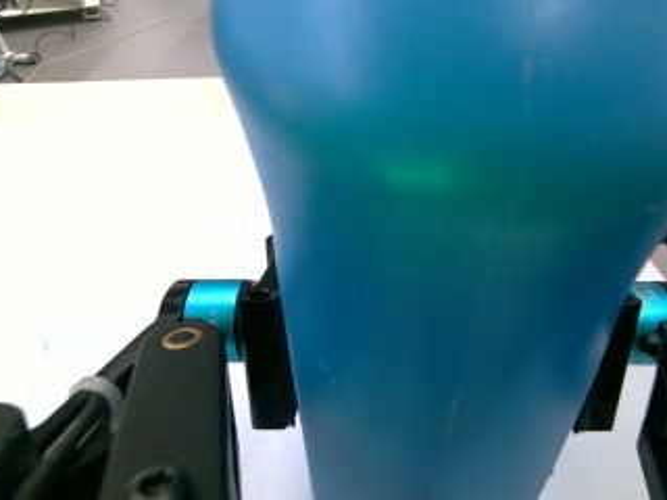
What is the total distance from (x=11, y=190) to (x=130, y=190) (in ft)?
0.238

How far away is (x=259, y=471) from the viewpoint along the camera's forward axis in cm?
16.6

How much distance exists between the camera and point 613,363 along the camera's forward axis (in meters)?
0.080

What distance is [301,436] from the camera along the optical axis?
175mm

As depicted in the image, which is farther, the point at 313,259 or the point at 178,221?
the point at 178,221

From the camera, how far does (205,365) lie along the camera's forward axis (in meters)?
0.067

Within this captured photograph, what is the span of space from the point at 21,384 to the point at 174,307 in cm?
15.3

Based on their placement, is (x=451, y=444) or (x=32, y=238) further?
(x=32, y=238)

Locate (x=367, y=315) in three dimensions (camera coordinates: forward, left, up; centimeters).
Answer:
(6.2, -0.5, -0.9)

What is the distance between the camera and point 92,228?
27.2cm

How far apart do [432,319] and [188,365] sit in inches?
1.39

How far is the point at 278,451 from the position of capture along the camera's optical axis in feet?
0.562

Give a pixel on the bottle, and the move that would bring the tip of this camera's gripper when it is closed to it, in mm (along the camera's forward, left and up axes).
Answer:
(488, 240), offset (-61, 3, 8)

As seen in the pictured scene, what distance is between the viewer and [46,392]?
0.195m

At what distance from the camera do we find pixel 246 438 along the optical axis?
0.577 ft

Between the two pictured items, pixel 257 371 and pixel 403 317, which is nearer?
pixel 403 317

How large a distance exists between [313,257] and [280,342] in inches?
1.30

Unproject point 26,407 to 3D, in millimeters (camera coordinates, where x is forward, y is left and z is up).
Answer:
(190, 121, -62)
